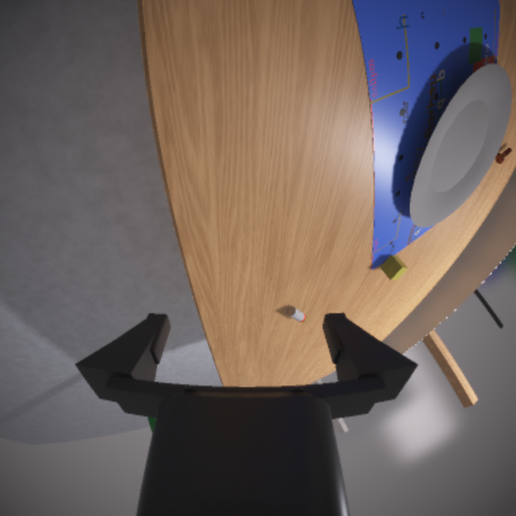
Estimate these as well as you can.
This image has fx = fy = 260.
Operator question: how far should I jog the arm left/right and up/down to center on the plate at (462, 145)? Slide 27.1 cm right and 9.9 cm up.
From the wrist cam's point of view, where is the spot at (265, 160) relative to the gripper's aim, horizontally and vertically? 1.2 cm right and 6.5 cm up should do it.
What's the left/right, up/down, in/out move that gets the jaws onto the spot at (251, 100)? To get to the spot at (251, 100): 0.3 cm right, 10.4 cm up and 6.3 cm forward.
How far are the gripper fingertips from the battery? Around 23.1 cm, I'd say.
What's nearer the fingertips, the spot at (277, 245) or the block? The spot at (277, 245), it's closer.
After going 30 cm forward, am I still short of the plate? No.
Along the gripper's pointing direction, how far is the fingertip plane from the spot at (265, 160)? Around 8.2 cm forward.
